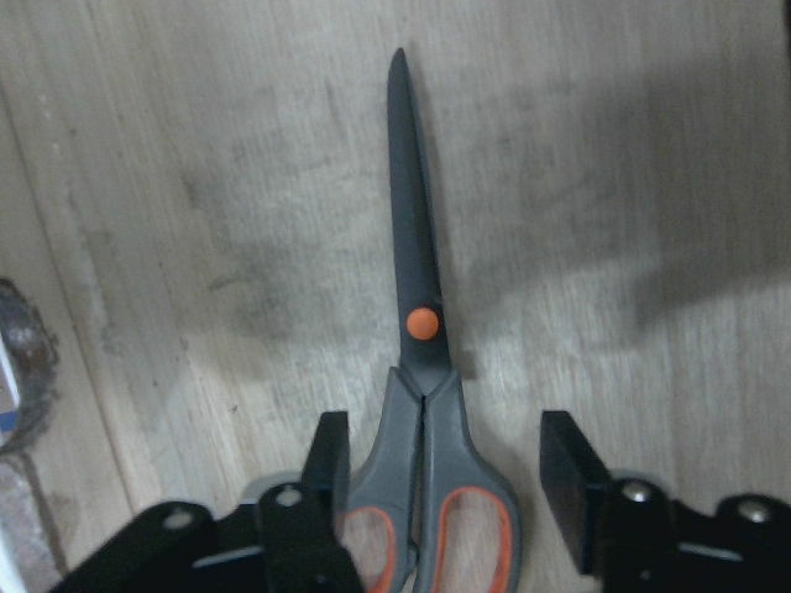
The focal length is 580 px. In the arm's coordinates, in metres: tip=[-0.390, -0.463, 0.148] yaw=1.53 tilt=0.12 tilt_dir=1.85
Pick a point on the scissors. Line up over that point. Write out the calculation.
Scissors: at (419, 371)
Spot straight below the gripper: (435, 404)
Gap right in the image ≈ -0.004 m
Gap up in the image ≈ 0.011 m
Image right, in the arm's axes = (cos(yaw), sin(yaw)) = (cos(1.53), sin(1.53)) = (0.041, 0.999)
Image up, in the arm's axes = (-sin(yaw), cos(yaw)) = (-0.999, 0.041)
Move = gap right · image right + gap up · image up = -0.004 · (0.041, 0.999) + 0.011 · (-0.999, 0.041) = (-0.011, -0.004) m
New position = tip + move = (-0.390, -0.463) + (-0.011, -0.004) = (-0.401, -0.467) m
Length of the move = √((-0.011)² + (-0.004)²) = 0.012 m
Lined up already (within 0.02 m)? 0.012 < 0.02, so yes
